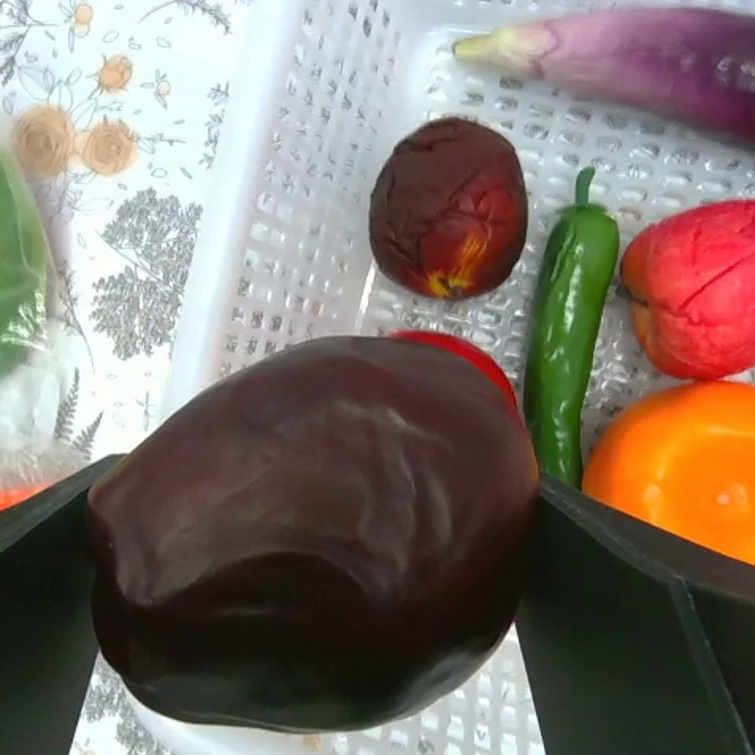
which way should the gripper go, right or left, to give the orange ball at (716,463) more room? left
Determine whether a 0.056m forward translation of the gripper moves the fingertips beyond the point level with the orange ball. yep
